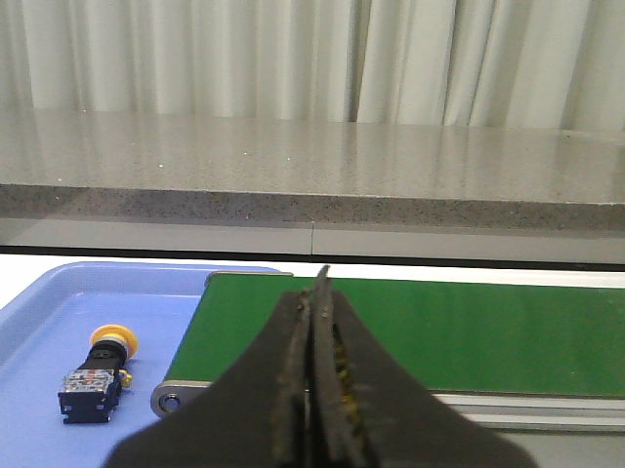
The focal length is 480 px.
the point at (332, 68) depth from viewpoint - 1100mm.
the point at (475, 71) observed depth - 1127mm.
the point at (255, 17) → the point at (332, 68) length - 202mm.
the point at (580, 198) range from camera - 615mm.
